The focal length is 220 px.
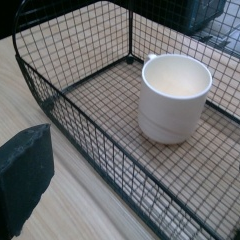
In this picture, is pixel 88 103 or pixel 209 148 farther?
pixel 88 103

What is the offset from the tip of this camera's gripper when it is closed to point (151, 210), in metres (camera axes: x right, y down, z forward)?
(0.022, 0.096, 0.132)

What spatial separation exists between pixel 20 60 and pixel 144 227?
0.815 feet

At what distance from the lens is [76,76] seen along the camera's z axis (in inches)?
15.94

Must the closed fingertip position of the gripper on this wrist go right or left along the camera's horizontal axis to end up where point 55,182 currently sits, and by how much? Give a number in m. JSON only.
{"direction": "left", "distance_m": 0.093}

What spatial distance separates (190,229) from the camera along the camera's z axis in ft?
0.76

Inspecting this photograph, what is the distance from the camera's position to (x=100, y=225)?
0.24 metres

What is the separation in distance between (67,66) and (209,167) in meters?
0.31

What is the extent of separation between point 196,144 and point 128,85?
15.6cm

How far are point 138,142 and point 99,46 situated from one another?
0.853ft

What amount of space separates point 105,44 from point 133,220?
0.36m

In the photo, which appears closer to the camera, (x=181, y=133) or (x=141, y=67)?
(x=181, y=133)

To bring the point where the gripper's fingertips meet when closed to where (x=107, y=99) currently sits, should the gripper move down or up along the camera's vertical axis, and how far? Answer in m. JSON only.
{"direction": "up", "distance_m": 0.040}

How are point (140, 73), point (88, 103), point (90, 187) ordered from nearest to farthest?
point (90, 187), point (88, 103), point (140, 73)

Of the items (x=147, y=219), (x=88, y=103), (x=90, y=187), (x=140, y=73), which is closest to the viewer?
(x=147, y=219)

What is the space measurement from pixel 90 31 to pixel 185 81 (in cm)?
31.4

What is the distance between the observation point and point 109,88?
14.93 inches

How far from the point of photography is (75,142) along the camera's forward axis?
0.30 m

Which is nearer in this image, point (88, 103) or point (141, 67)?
point (88, 103)

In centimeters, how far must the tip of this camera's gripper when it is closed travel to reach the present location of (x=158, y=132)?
16.4

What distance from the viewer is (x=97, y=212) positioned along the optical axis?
0.25 m

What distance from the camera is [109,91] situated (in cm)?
37.4

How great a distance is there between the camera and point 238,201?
24.6 cm

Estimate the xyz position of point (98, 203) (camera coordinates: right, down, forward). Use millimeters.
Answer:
(-25, 98, 255)

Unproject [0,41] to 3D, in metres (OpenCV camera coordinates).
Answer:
(-0.263, -0.173, 0.487)

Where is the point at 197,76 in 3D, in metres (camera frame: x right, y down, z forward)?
(0.099, -0.055, 0.273)

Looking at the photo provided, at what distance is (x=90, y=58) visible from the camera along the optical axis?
44.0 centimetres
